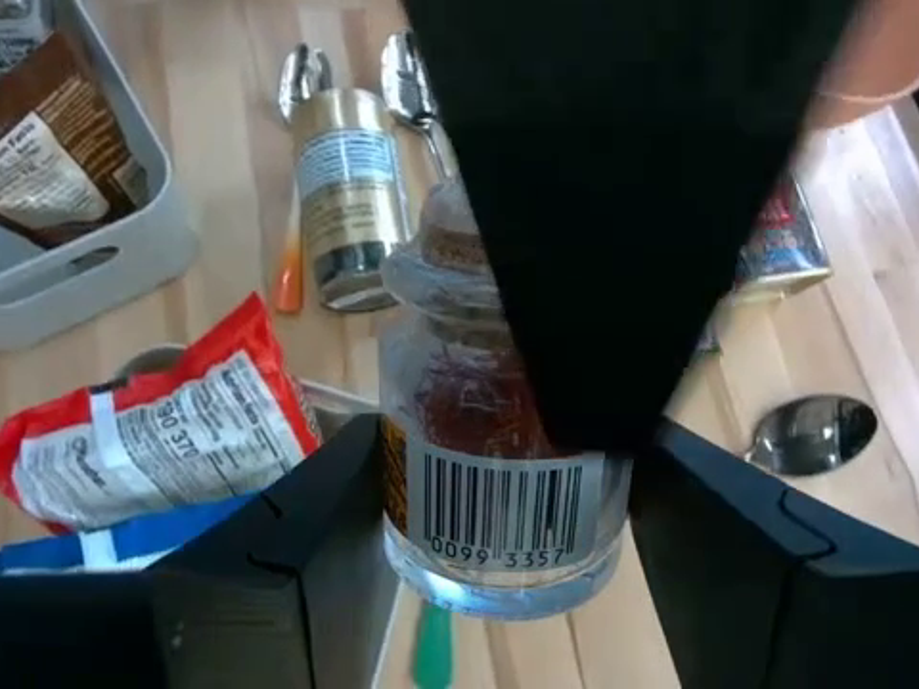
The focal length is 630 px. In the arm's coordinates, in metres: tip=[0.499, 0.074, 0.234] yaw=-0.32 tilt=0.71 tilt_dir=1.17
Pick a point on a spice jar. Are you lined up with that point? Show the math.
Spice jar: pixel (504, 504)
Going straight down, the gripper lands at: (515, 447)
Error right in the image: about -0.007 m
Error up in the image: about -0.012 m
Image right, in the arm's axes = (cos(yaw), sin(yaw)) = (cos(-0.32), sin(-0.32)) = (0.949, -0.315)
Image up, in the arm's axes = (-sin(yaw), cos(yaw)) = (0.315, 0.949)
Move = error right * image right + error up * image up = -0.007 * (0.949, -0.315) + (-0.012) * (0.315, 0.949) = (-0.010, -0.009) m
New position = tip + move = (0.499, 0.074) + (-0.010, -0.009) = (0.489, 0.065) m
Length of the move = sqrt((-0.010)^2 + (-0.009)^2) = 0.013 m
Lined up (within 0.02 m)? 0.013 < 0.02, so yes
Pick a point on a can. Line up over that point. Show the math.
Can: pixel (351, 182)
Going straight down, the gripper lands at: (515, 447)
Error right in the image: about -0.053 m
Error up in the image: about 0.166 m
Image right, in the arm's axes = (cos(yaw), sin(yaw)) = (cos(-0.32), sin(-0.32)) = (0.949, -0.315)
Image up, in the arm's axes = (-sin(yaw), cos(yaw)) = (0.315, 0.949)
Move = error right * image right + error up * image up = -0.053 * (0.949, -0.315) + 0.166 * (0.315, 0.949) = (0.002, 0.174) m
New position = tip + move = (0.499, 0.074) + (0.002, 0.174) = (0.501, 0.248) m
Length of the move = sqrt(0.002^2 + 0.174^2) = 0.174 m
Lined up before the move (within 0.02 m)? 0.174 >= 0.02, so no
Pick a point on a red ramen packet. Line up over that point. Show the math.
Red ramen packet: pixel (188, 437)
Going straight down, the gripper lands at: (515, 447)
Error right in the image: about -0.100 m
Error up in the image: about 0.025 m
Image right, in the arm's axes = (cos(yaw), sin(yaw)) = (cos(-0.32), sin(-0.32)) = (0.949, -0.315)
Image up, in the arm's axes = (-sin(yaw), cos(yaw)) = (0.315, 0.949)
Move = error right * image right + error up * image up = -0.100 * (0.949, -0.315) + 0.025 * (0.315, 0.949) = (-0.087, 0.055) m
New position = tip + move = (0.499, 0.074) + (-0.087, 0.055) = (0.412, 0.129) m
Length of the move = sqrt((-0.087)^2 + 0.055^2) = 0.103 m
Lined up before the move (within 0.02 m)? 0.103 >= 0.02, so no
